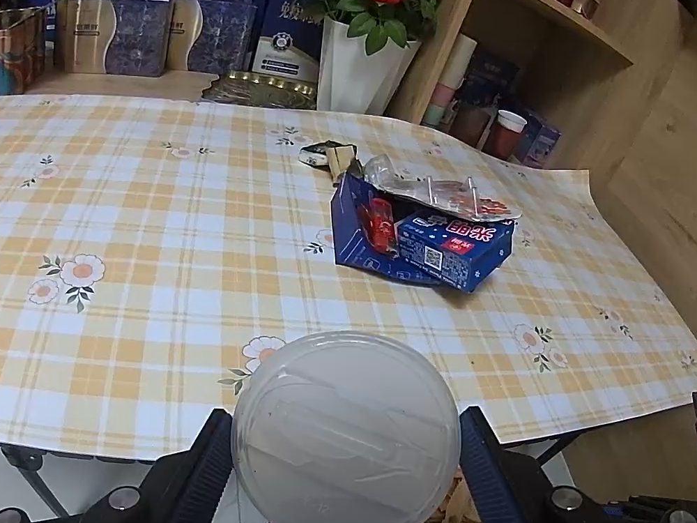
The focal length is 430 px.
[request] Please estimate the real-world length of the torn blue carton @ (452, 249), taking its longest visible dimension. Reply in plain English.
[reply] Best guess, 11 centimeters.
